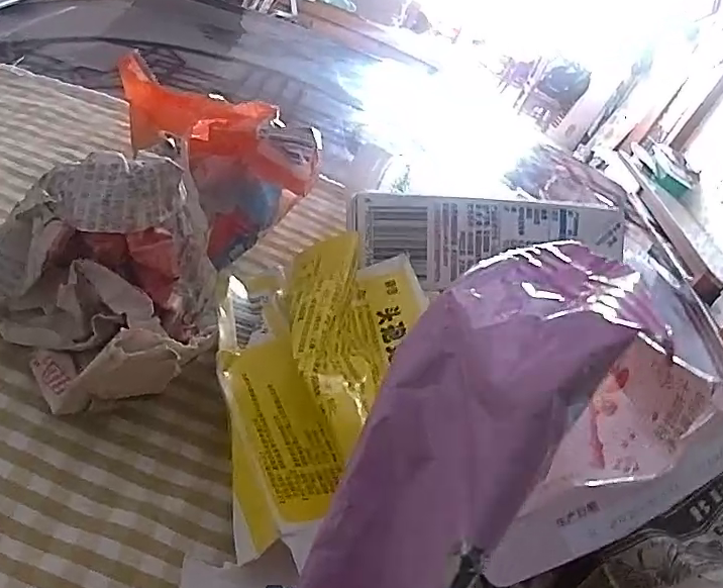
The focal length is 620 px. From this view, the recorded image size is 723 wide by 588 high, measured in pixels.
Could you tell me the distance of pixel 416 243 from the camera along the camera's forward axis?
232 mm

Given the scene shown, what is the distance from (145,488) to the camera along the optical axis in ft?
0.506

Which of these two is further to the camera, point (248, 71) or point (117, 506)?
point (248, 71)

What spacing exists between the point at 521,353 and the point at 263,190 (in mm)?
177

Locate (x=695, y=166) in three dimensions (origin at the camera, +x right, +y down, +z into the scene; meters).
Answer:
(2.065, -0.925, 3.496)

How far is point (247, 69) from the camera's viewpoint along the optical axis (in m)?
0.476

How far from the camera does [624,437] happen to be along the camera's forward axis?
153 mm

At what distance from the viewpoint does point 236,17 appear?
61.6 centimetres

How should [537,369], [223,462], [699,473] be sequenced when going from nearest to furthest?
[537,369]
[699,473]
[223,462]

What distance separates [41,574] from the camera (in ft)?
0.400

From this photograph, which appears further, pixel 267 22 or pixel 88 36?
pixel 267 22

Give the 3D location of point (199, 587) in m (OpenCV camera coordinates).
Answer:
(-0.041, 0.071, 0.137)

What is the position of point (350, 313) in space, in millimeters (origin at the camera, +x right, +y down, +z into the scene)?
(-3, 6, 190)

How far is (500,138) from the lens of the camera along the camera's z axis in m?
0.647

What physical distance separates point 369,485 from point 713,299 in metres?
2.937

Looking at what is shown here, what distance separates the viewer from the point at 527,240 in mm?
236

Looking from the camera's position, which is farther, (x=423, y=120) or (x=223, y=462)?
(x=423, y=120)

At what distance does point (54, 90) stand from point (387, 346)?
0.882 ft

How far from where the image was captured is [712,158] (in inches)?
132.28

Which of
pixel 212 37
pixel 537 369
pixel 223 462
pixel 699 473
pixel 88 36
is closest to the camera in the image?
pixel 537 369

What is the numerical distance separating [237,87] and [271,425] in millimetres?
337

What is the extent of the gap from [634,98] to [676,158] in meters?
1.076

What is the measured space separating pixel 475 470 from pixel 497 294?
26mm
